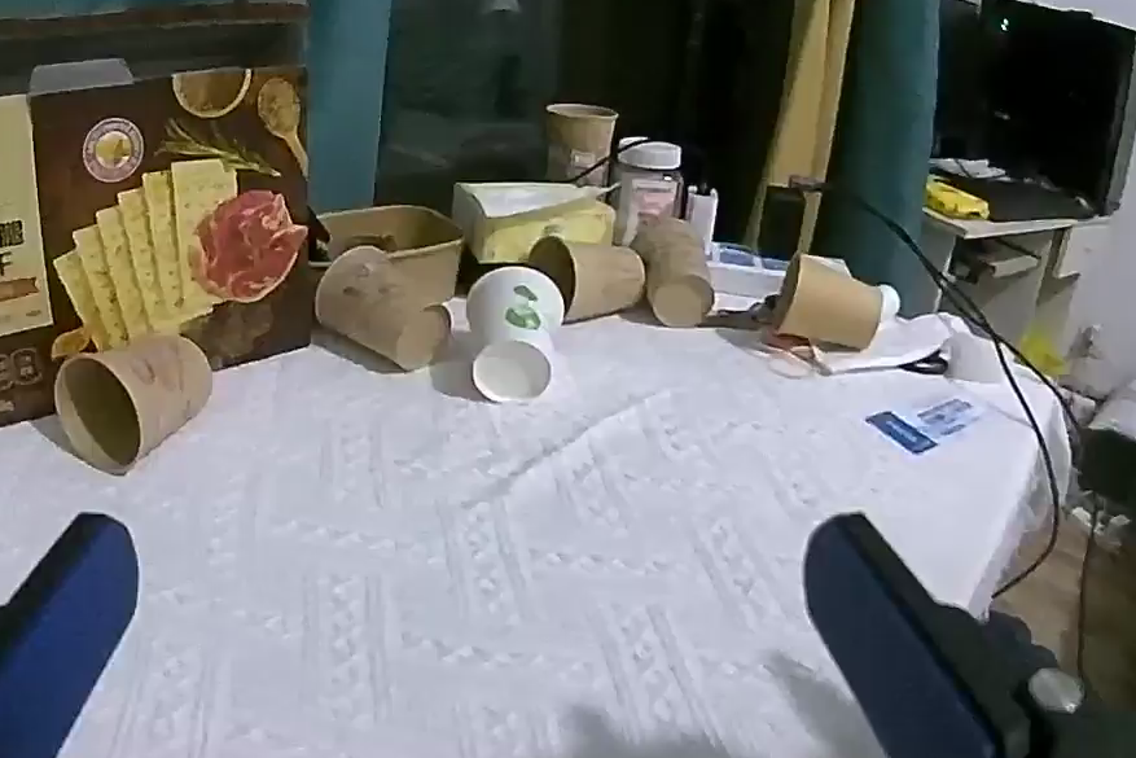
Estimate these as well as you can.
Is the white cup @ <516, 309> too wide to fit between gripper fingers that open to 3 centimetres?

Yes

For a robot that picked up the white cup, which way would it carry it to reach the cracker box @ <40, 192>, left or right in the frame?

left

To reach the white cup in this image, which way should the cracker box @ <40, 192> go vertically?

down

